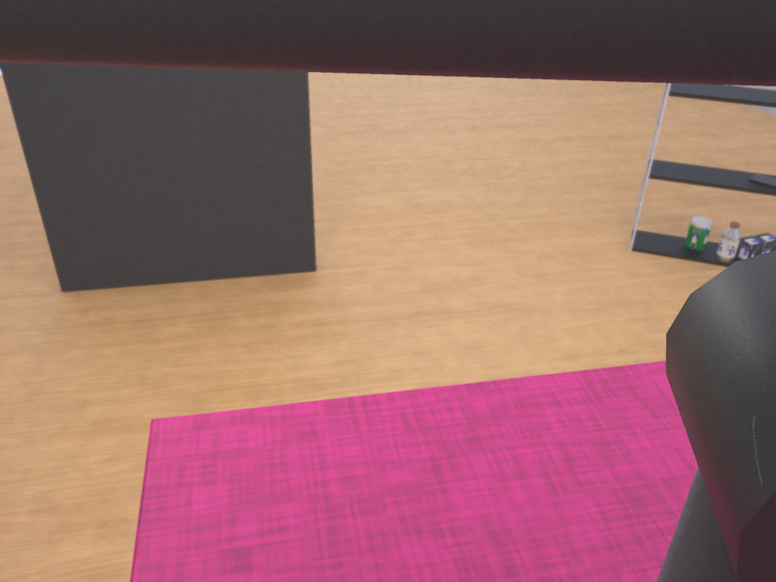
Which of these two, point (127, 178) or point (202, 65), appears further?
point (127, 178)

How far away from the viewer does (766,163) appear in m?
3.173

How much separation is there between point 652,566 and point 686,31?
0.263m

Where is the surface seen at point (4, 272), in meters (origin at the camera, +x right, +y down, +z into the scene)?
(-1.237, -0.060, 2.237)

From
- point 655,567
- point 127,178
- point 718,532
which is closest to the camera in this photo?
point 718,532

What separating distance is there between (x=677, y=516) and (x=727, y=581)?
0.202 metres

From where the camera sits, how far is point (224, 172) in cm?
203.6

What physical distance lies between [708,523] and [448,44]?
0.116 meters

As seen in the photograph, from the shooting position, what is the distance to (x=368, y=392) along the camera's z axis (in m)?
1.775

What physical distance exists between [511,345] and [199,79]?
1.129 m

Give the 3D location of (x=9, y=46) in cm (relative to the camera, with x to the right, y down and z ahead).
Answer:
(-10.3, -6.7, 19.0)

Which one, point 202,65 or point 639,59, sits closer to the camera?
point 639,59

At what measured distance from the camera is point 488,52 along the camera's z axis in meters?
0.138

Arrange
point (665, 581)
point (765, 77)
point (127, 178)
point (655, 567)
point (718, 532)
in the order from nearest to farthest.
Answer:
point (765, 77)
point (718, 532)
point (665, 581)
point (655, 567)
point (127, 178)

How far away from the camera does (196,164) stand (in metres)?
2.007

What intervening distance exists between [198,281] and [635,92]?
3000 mm

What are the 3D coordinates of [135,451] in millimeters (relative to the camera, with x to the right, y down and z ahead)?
(-578, 367, 1588)

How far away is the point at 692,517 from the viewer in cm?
15.8

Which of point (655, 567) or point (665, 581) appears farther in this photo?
point (655, 567)

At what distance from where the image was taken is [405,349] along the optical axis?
193.2cm

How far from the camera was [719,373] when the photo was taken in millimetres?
139

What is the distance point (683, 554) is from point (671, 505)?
196 mm

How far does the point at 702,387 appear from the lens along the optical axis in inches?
5.65
